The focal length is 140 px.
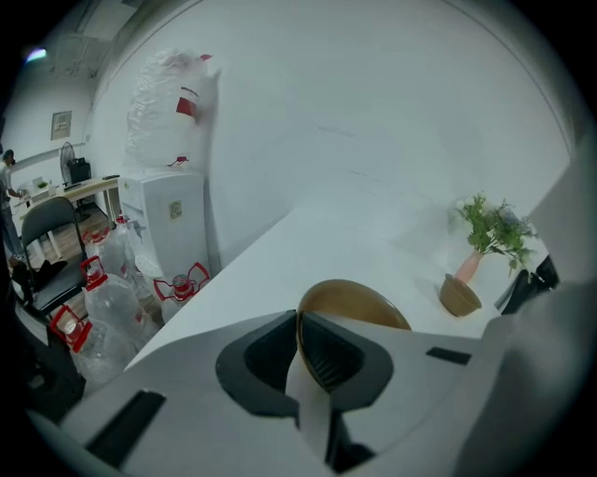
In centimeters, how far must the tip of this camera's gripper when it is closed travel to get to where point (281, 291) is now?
9.0

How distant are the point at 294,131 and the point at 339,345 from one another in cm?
55.1

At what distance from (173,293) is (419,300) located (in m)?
0.741

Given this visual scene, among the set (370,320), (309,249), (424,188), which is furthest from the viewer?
(424,188)

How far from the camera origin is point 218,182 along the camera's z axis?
1.804 ft

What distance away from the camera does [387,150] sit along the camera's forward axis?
36.5cm

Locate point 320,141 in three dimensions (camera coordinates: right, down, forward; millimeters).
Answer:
(74, -329, 405)

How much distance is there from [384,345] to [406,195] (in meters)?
0.527

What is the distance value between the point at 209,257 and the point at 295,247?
2.300 feet

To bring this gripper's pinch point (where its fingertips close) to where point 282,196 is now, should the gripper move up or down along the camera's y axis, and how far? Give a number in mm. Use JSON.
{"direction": "up", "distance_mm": 221}

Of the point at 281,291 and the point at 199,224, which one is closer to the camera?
the point at 281,291

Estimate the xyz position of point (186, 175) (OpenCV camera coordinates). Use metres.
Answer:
(-0.442, -0.256, 0.440)

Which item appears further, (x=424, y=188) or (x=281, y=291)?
(x=424, y=188)

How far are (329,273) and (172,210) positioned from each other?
1.948ft

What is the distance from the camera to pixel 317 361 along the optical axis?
8.2cm

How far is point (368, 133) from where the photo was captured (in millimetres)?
358

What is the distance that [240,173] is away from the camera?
0.513m

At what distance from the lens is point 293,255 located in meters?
0.274

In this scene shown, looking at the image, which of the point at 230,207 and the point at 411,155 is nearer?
the point at 411,155

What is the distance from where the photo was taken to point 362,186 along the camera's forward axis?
435 millimetres

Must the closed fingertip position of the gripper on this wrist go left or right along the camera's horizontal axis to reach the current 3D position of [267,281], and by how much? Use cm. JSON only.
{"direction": "left", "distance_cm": 5.3}

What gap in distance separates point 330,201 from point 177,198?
58.5 centimetres

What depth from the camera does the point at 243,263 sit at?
222 millimetres

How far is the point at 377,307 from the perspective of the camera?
0.437 feet

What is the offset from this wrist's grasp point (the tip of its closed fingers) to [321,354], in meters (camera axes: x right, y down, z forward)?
(0.008, 0.024, -0.031)

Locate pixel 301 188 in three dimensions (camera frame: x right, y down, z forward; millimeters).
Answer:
(13, -186, 487)

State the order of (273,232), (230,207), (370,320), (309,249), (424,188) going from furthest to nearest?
(230,207)
(424,188)
(273,232)
(309,249)
(370,320)
